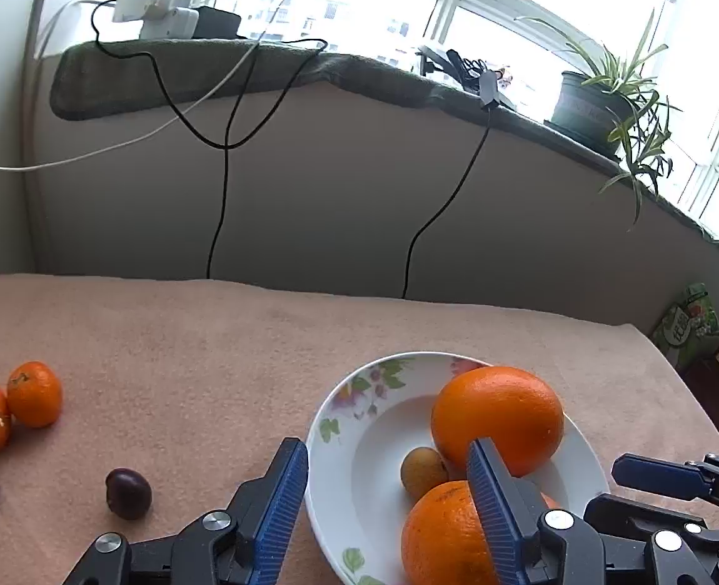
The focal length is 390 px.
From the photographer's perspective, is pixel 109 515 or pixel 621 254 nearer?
pixel 109 515

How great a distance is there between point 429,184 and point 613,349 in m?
0.29

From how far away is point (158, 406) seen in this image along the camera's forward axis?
0.19m

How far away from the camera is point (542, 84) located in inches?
43.10

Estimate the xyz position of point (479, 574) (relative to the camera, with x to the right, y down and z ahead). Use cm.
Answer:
(3.9, 9.2, 9.7)

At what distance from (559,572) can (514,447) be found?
0.402ft

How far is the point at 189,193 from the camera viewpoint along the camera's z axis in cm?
37.6

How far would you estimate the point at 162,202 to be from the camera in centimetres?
37.5

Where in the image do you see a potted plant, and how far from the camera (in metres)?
[602,101], 0.433 metres

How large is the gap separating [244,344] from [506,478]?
201mm

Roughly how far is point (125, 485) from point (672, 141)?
2.13 meters

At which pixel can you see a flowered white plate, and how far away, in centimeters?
(361, 495), 16.7 centimeters

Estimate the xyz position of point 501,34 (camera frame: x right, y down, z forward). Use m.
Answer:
(0.432, -0.863, 0.989)

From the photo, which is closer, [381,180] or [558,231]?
[381,180]

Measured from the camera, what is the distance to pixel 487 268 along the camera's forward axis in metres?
0.51

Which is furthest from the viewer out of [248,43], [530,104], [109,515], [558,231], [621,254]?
[530,104]

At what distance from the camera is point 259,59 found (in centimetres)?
32.4

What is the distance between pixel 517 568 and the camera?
0.06 metres

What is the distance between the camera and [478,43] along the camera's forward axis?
100.7 centimetres
